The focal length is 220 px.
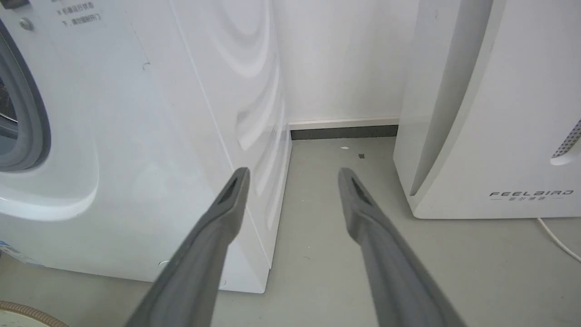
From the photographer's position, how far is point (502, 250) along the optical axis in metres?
0.420

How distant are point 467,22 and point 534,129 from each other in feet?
0.601

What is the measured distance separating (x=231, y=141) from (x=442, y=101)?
32.6 centimetres

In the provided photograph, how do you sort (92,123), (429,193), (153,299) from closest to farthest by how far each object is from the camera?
(153,299)
(92,123)
(429,193)

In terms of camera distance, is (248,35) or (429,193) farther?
(429,193)

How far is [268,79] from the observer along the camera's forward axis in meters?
0.464

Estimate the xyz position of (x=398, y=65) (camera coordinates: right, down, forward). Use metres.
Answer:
(0.294, -0.256, 0.594)

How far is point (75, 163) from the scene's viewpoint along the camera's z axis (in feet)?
0.827

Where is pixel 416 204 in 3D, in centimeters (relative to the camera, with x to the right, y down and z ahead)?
(26.9, 9.2, 47.0)

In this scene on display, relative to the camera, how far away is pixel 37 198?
12.48 inches

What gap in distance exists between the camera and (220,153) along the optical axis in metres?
0.243

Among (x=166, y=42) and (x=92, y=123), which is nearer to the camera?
(x=166, y=42)

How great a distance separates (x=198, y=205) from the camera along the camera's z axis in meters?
0.240

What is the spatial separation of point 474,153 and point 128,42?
449 mm

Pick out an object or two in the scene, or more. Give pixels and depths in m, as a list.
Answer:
- white FEELBIRD appliance [499, 136]: 0.319 m
- washing machine [135, 136]: 0.186 m

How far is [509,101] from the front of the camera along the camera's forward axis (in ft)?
0.929

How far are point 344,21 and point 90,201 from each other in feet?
2.022

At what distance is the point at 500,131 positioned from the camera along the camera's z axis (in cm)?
31.4
